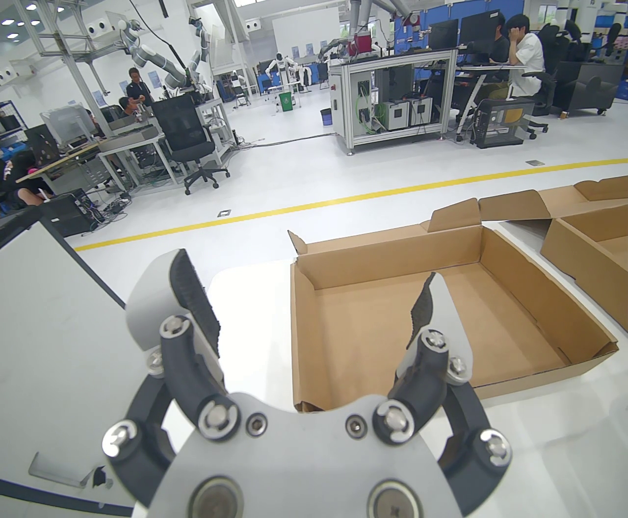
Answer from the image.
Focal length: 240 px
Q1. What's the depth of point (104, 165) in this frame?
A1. Roughly 3.27 meters.

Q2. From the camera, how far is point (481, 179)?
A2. Roughly 1.99 meters.

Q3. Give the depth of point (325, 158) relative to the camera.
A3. Roughly 3.02 meters.

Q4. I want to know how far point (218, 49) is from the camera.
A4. Roughly 4.68 meters.

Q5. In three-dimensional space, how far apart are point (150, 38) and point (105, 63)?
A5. Roughly 0.94 meters.

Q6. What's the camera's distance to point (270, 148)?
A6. Roughly 3.85 meters.

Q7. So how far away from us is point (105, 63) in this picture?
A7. Roughly 3.47 meters.

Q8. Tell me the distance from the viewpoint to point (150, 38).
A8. Roughly 3.28 meters.

